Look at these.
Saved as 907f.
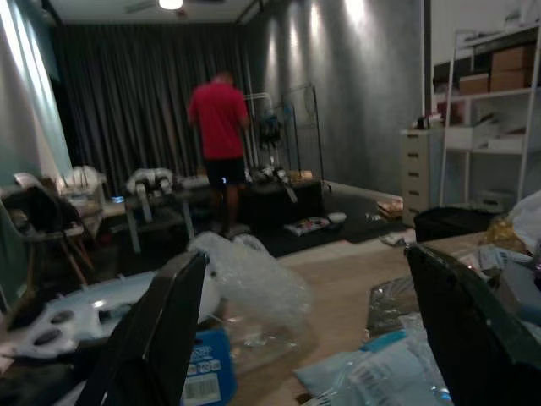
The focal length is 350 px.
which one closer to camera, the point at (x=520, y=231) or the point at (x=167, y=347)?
the point at (x=167, y=347)

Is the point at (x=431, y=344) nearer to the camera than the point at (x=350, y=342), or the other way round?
the point at (x=431, y=344)

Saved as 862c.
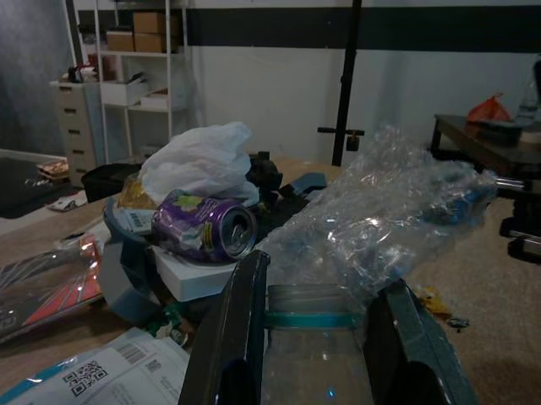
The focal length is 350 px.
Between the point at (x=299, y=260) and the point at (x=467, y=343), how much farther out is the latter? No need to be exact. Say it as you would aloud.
twenty-five centimetres

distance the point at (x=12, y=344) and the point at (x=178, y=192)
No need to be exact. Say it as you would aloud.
twenty-four centimetres

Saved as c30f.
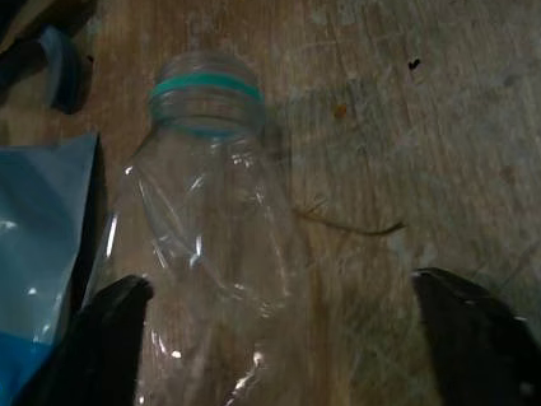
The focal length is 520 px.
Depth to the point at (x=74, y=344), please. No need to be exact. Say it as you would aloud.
eight centimetres

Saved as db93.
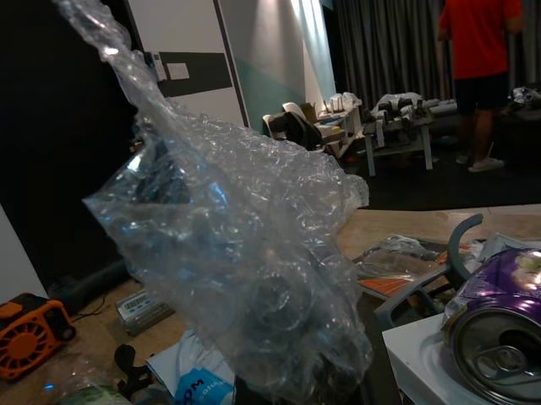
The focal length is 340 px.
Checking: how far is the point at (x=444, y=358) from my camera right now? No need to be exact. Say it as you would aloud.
twenty-one centimetres

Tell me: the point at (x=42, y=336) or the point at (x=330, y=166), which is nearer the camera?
the point at (x=330, y=166)

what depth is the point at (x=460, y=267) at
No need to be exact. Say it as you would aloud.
twenty-nine centimetres

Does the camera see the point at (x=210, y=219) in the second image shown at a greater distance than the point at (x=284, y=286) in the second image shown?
yes

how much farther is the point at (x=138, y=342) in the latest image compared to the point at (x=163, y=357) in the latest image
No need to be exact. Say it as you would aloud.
eleven centimetres

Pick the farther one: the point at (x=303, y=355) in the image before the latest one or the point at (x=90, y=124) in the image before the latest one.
the point at (x=90, y=124) in the image before the latest one

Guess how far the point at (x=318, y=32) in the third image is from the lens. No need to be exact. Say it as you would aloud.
seventeen centimetres

